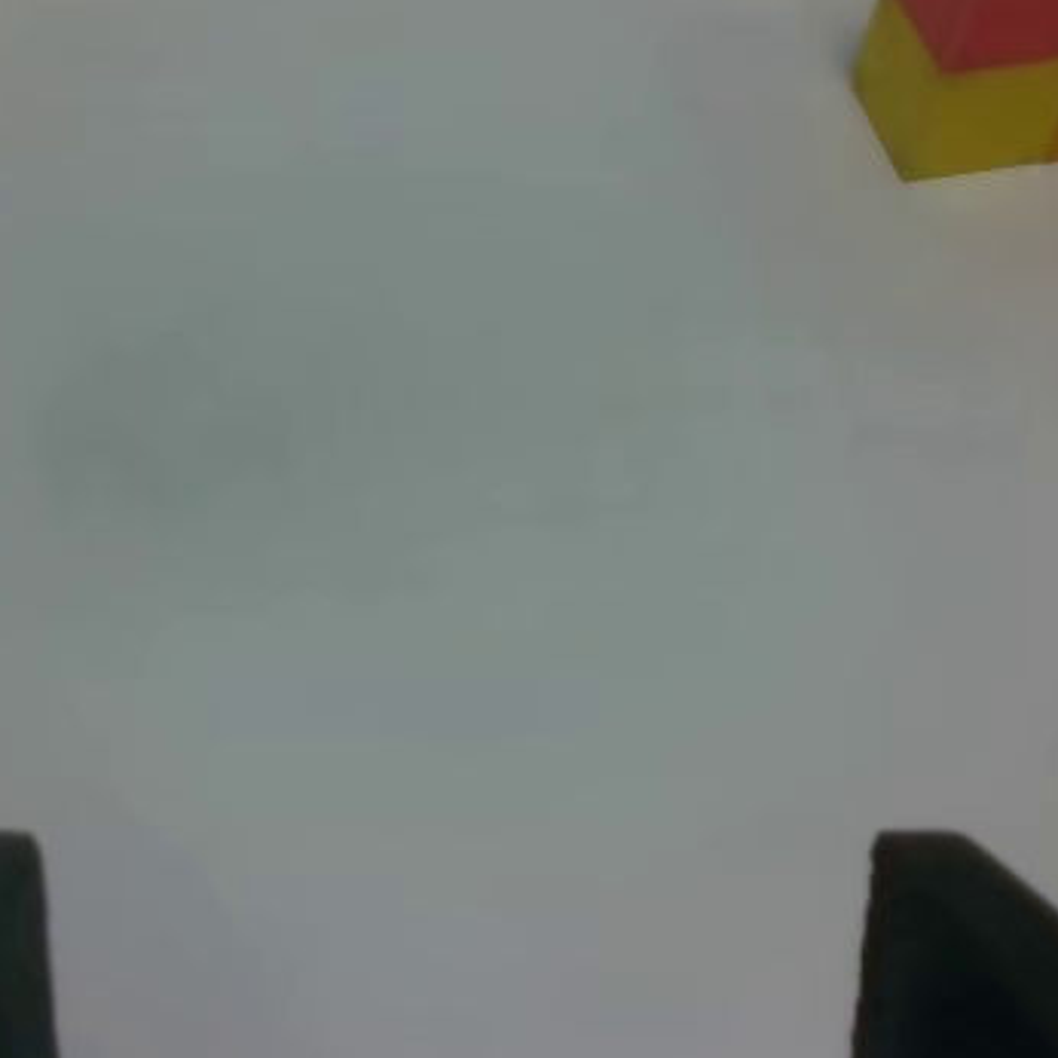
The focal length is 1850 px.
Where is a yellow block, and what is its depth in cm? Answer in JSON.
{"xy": [998, 114], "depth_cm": 46.0}
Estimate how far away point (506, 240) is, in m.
0.46
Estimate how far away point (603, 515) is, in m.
0.41
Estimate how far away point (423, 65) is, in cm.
49.5
